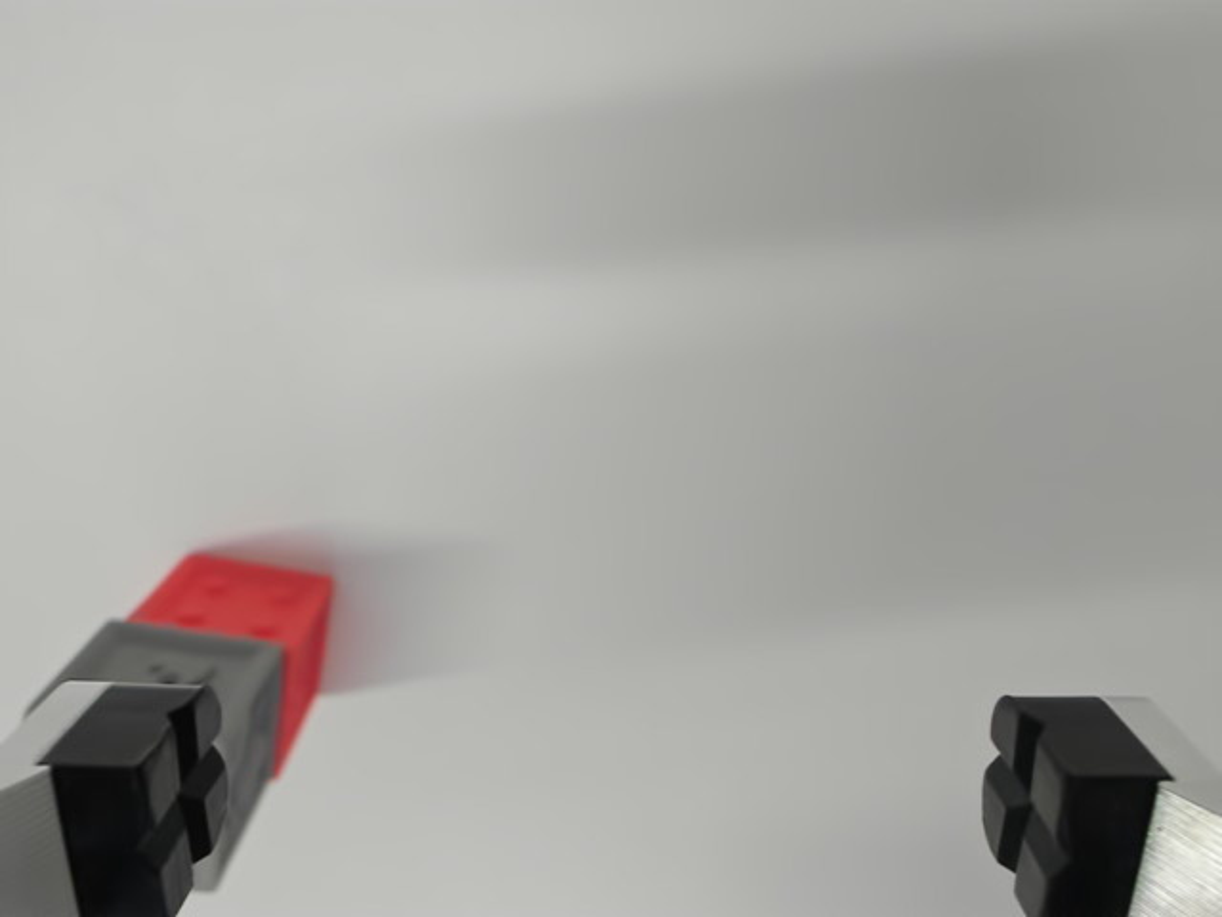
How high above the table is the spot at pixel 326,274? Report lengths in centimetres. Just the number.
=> 0.0
